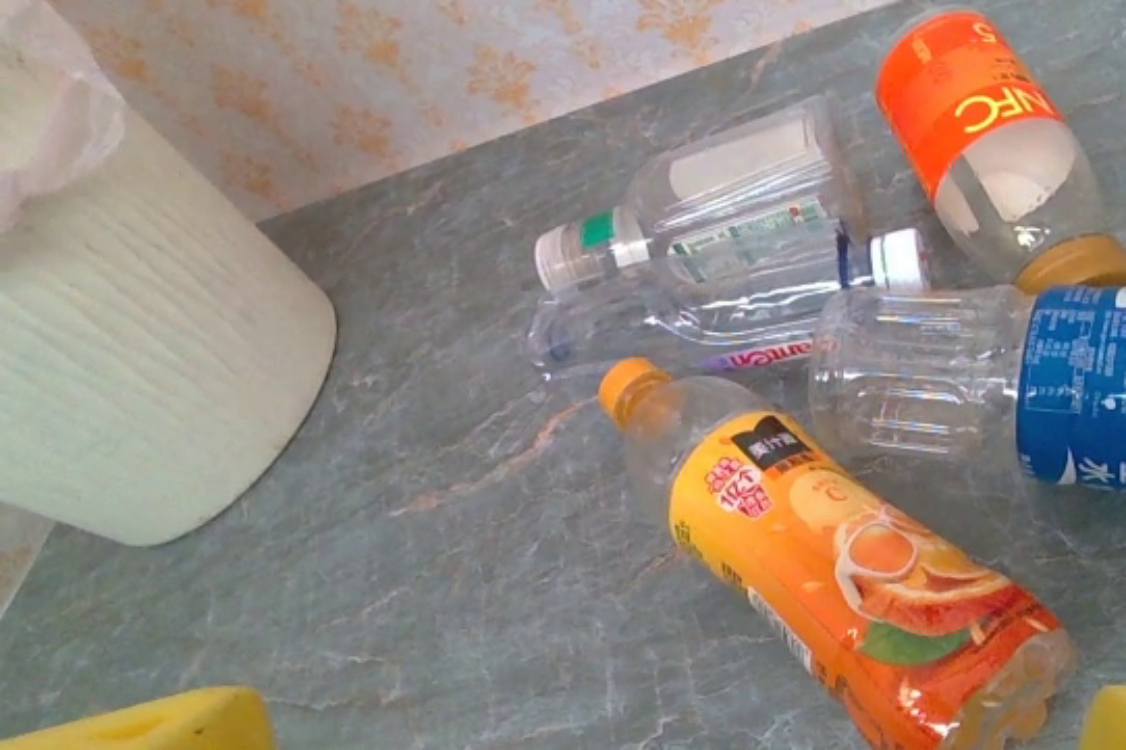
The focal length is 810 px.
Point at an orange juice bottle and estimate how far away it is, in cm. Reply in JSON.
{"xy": [944, 659], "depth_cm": 21.4}
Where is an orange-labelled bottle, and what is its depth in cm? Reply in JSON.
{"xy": [1004, 171], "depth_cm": 30.5}
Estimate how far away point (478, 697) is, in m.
0.349
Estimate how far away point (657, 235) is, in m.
0.386
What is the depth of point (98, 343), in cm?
41.7
